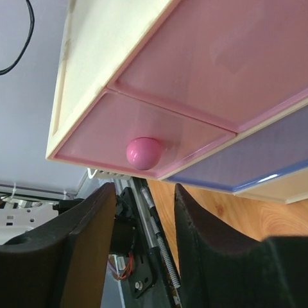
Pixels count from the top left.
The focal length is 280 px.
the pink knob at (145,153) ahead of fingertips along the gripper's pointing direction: 1.2 centimeters
